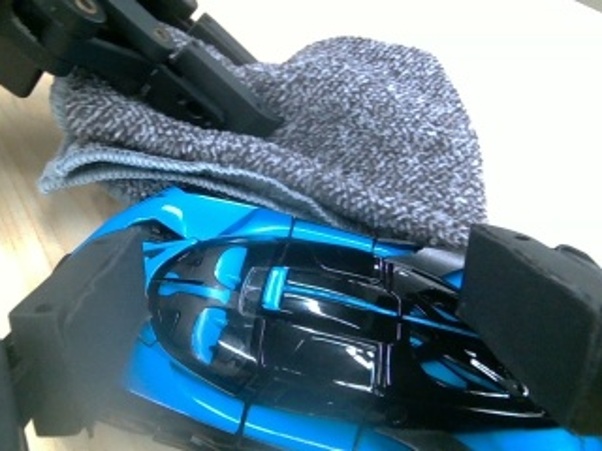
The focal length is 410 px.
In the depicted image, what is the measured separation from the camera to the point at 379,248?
0.12 meters

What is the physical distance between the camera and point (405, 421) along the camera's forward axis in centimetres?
8.9

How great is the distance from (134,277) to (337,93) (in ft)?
0.30

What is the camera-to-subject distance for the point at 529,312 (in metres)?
0.07

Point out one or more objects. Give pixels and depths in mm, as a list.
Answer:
- blue toy car [292,329]: 94 mm

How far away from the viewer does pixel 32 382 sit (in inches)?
2.24

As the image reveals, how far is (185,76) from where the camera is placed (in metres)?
0.12

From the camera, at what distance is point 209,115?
126 mm

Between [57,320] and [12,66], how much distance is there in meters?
0.10

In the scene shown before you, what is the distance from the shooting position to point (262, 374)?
0.09 meters

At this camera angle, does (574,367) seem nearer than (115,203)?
Yes

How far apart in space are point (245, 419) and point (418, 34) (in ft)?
0.80

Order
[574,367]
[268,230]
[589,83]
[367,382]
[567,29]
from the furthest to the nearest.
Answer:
[567,29]
[589,83]
[268,230]
[367,382]
[574,367]

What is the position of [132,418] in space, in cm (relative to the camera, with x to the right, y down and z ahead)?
(-3.4, 3.9, 8.1)

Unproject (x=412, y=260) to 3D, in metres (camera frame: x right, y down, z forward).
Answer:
(0.029, 0.009, 0.111)

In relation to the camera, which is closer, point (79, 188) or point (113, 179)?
point (113, 179)

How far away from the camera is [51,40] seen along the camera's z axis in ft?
0.31
